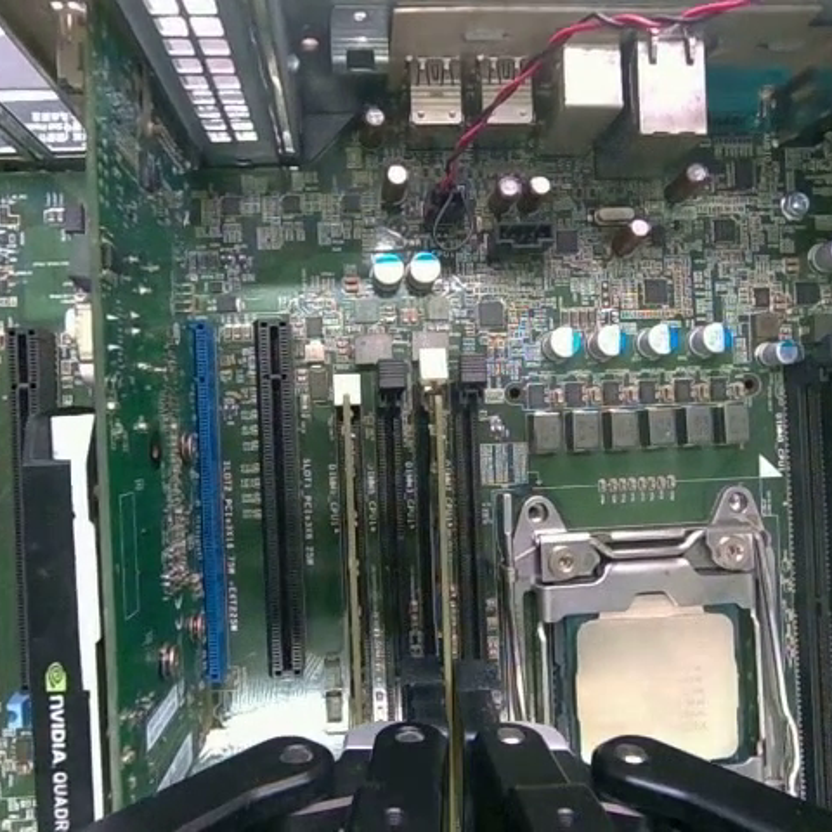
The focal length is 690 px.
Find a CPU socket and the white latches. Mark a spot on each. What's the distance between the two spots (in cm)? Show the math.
CPU socket: pixel (663, 657), depth ~ 17.9 cm
White latches: pixel (432, 364), depth ~ 16.5 cm
Gap across the image ~ 9.7 cm
Depth gap = 17.9 - 16.5 = 1.4 cm
Straight-line distance = sqrt(gap across the image**2 + depth gap**2) = sqrt(9.7**2 + 1.4**2) = 9.8 cm
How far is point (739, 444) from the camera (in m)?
0.188
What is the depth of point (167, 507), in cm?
13.9
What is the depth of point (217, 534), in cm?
17.6
